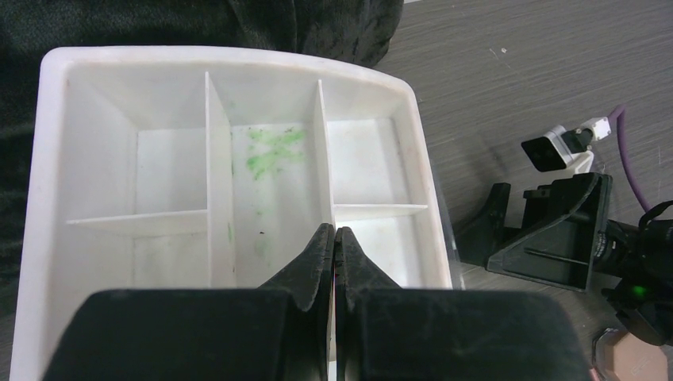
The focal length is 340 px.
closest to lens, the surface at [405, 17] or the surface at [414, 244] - the surface at [414, 244]
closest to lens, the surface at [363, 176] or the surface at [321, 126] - the surface at [321, 126]
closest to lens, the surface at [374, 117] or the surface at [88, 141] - the surface at [88, 141]
